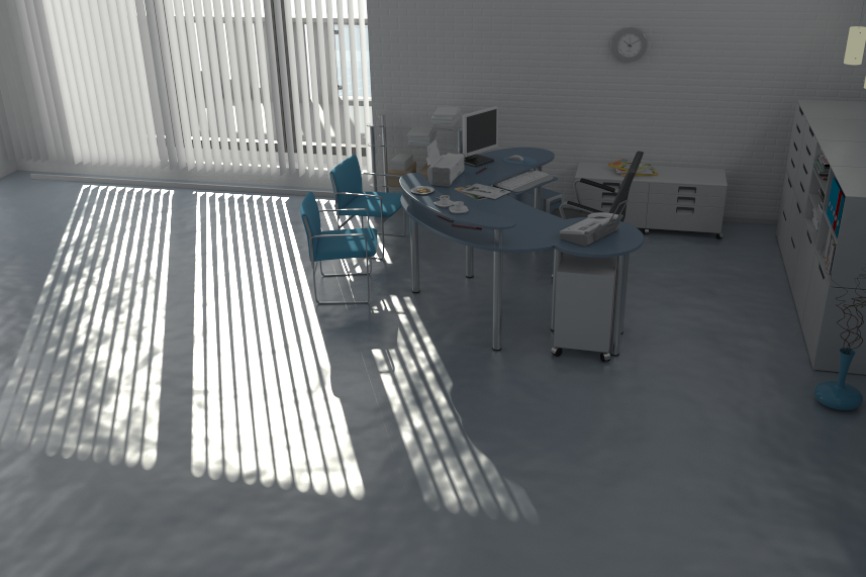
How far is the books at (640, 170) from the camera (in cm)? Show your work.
Edge pixels: (615, 169), (655, 169)
Real size ≈ 34.5 cm
Size in the image = 655 - 615 = 40 px
Focal length ≈ 900 px
Depth = focal length · real size / size in the image = 900 · 34.5 / 40 = 776.2 cm
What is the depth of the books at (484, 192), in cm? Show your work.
Edge pixels: (460, 190), (508, 193)
Real size ≈ 34.9 cm
Size in the image = √((508 - 460)² + (193 - 190)²) = 48 px
Depth = focal length · real size / size in the image = 900 · 34.9 / 48 = 654.4 cm
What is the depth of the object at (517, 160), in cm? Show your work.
Edge pixels: (504, 158), (535, 163)
Real size ≈ 25.0 cm
Size in the image = √((535 - 504)² + (163 - 158)²) = 31 px
Depth = focal length · real size / size in the image = 900 · 25.0 / 31 = 725.8 cm
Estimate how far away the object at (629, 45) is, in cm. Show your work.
Edge pixels: (610, 45), (647, 45)
Real size ≈ 30.6 cm
Size in the image = 647 - 610 = 37 px
Depth = focal length · real size / size in the image = 900 · 30.6 / 37 = 744.3 cm
